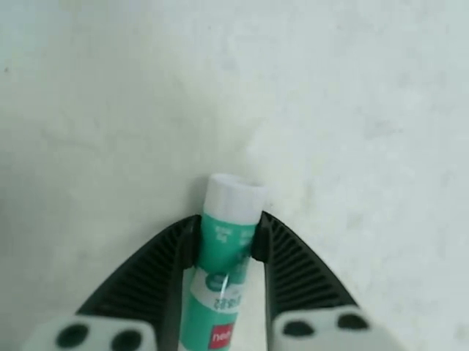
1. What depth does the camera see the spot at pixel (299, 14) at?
Roughly 13.0 cm from the viewpoint.
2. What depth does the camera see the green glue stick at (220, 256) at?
Roughly 12.7 cm from the viewpoint.
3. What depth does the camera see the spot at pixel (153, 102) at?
Roughly 13.5 cm from the viewpoint.
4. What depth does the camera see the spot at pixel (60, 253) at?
Roughly 14.4 cm from the viewpoint.
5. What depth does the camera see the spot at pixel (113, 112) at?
Roughly 13.7 cm from the viewpoint.
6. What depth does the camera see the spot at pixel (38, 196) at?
Roughly 13.8 cm from the viewpoint.
